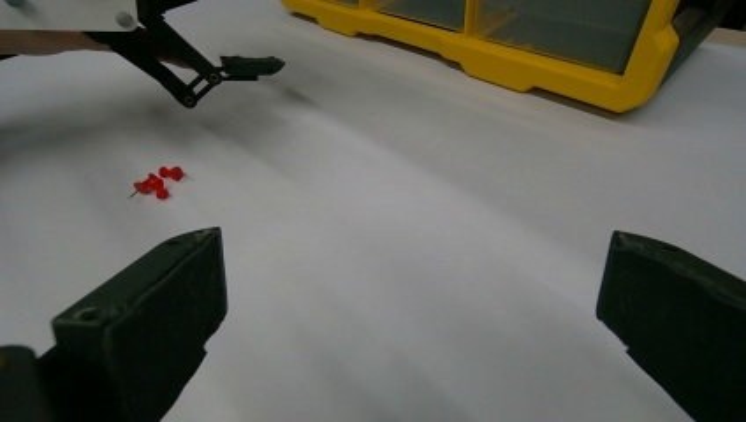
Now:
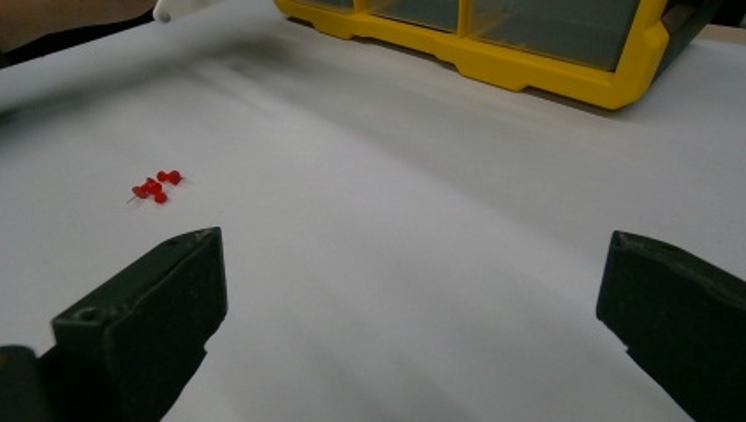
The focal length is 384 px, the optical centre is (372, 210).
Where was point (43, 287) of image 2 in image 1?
[43, 282]
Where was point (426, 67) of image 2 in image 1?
[431, 66]
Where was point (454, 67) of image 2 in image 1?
[460, 67]
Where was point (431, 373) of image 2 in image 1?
[435, 377]
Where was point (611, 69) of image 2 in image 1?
[619, 71]
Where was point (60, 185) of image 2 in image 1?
[61, 179]
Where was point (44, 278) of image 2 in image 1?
[45, 273]
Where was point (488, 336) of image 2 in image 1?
[492, 340]
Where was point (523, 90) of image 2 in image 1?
[529, 91]
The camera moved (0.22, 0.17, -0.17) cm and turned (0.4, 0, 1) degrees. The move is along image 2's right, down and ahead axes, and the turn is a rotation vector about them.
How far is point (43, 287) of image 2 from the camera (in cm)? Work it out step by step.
Same point in image 1: (43, 282)
Lens distortion: small
Corrected for the turn = (43, 282) rotated by (-0.4, 0, -1) degrees = (44, 291)
Disparity in y = 291 − 287 = 4 px, too small to triangulate
Depth ≈ 20.5 cm
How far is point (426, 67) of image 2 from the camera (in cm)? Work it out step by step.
Same point in image 1: (431, 66)
Lens distortion: small
Corrected for the turn = (431, 66) rotated by (-0.4, 0, -1) degrees = (428, 68)
Disparity in x = 428 − 426 = 2 px, too small to triangulate
Depth ≈ 32.8 cm
